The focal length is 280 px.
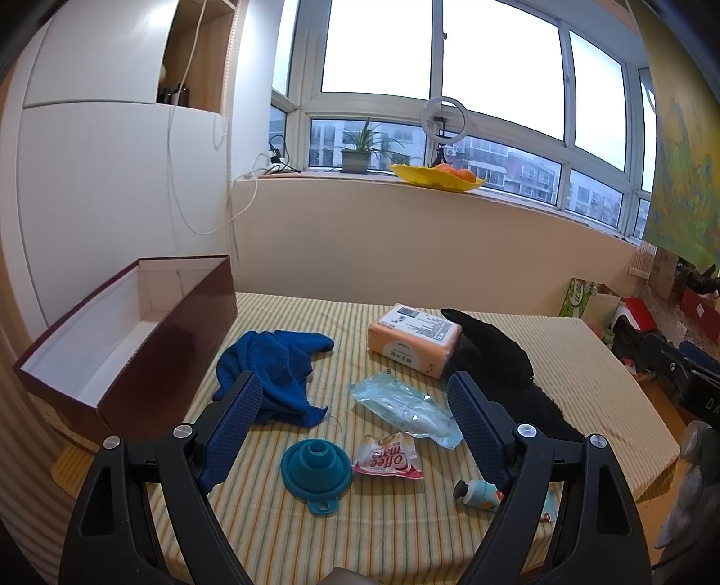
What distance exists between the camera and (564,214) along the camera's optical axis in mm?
721

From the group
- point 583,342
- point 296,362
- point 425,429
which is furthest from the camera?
point 583,342

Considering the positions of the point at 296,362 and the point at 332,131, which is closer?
the point at 296,362

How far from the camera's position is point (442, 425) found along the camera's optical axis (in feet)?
0.77

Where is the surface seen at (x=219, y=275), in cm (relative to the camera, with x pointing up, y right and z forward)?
(3.0, -18.1, 34.0)

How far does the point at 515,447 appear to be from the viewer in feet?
0.20

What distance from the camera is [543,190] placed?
1.29 m

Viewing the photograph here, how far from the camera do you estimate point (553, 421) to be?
0.708ft

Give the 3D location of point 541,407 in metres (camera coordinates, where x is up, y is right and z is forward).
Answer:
(-0.121, 0.206, 0.236)

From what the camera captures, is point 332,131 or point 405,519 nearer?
point 405,519

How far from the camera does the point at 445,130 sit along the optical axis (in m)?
1.13

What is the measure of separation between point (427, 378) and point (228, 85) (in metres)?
0.85

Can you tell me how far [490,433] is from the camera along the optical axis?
0.07 m

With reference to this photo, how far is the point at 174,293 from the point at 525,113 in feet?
5.92

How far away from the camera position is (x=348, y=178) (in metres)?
0.68

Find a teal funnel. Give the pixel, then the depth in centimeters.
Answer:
[316,468], 18.3 centimeters

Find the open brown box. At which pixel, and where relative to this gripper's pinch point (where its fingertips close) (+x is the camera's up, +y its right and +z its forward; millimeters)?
(149, 360), offset (-18, -171, 50)

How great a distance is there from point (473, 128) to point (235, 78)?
117.9 cm

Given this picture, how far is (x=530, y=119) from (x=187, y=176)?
1.70 meters
